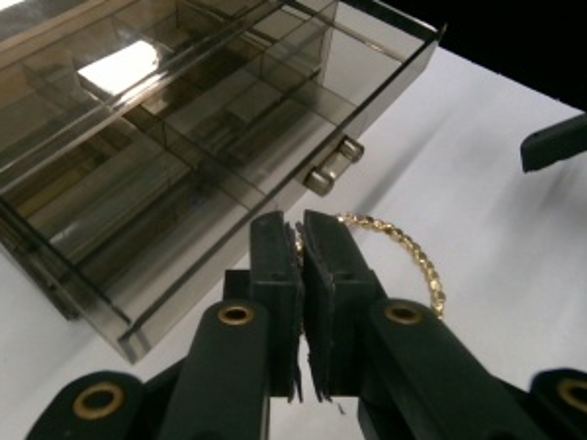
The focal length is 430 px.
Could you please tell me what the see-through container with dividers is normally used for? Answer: It is normally used for storing and sorting small items in separate compartments.
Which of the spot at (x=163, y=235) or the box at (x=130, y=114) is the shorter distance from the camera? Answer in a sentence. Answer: It's the box at (x=130, y=114).
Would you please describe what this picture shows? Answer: A black gripper is positioned at a gold-coloured chain beside a smoky transparent box with compartments and small metallic knobs, all on a white surface.
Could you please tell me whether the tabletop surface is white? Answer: Yes, the surface is white.
